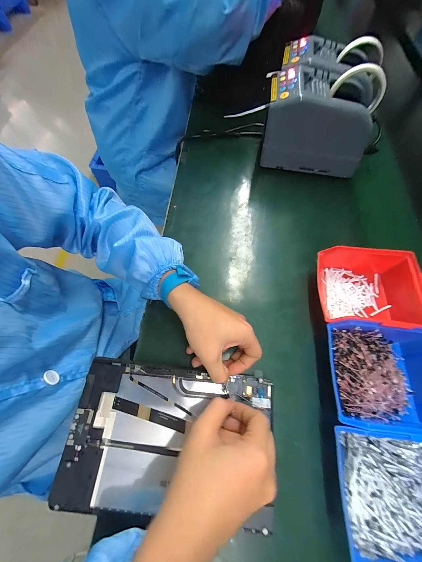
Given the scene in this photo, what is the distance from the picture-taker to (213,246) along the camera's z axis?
0.40 metres

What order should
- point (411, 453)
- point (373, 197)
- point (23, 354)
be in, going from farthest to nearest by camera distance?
point (373, 197) > point (411, 453) > point (23, 354)

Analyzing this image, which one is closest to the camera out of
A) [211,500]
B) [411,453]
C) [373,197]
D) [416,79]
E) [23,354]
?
[211,500]

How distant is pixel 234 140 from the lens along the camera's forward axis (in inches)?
19.87

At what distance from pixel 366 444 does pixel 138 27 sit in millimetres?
750

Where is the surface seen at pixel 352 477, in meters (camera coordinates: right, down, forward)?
(0.166, 0.230, 0.251)

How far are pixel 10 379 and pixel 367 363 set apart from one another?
420 millimetres

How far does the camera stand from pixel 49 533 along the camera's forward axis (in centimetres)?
42.8

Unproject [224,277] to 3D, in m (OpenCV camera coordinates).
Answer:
(0.024, -0.006, 0.369)

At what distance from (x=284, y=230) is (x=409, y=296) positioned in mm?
229

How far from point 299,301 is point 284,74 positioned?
40.7 centimetres

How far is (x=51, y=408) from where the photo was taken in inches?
10.60

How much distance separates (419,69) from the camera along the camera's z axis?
1.02m

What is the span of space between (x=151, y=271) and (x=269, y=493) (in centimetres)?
24.4

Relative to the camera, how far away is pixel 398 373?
286 millimetres

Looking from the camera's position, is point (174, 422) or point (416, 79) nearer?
point (174, 422)

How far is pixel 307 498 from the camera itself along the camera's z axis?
0.26m

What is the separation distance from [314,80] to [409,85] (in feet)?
4.11

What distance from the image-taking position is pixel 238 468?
6.98 inches

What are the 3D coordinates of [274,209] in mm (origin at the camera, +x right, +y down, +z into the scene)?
(127, -144, 431)

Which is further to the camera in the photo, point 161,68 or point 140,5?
point 161,68

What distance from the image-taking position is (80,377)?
0.32 metres

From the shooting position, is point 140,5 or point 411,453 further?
point 140,5
